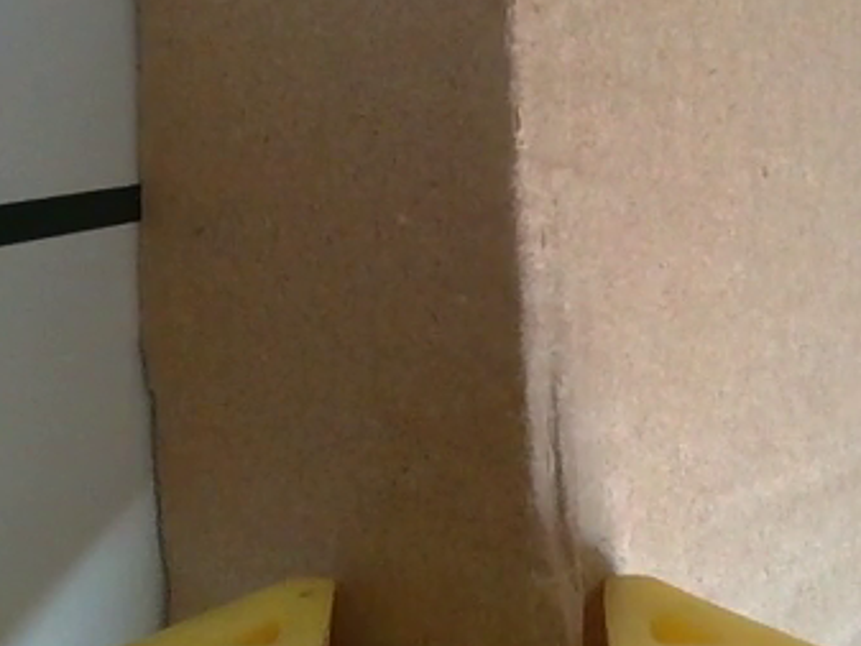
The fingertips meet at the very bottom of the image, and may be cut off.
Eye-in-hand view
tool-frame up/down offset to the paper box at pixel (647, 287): up: 3 cm
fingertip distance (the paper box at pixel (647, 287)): 4 cm
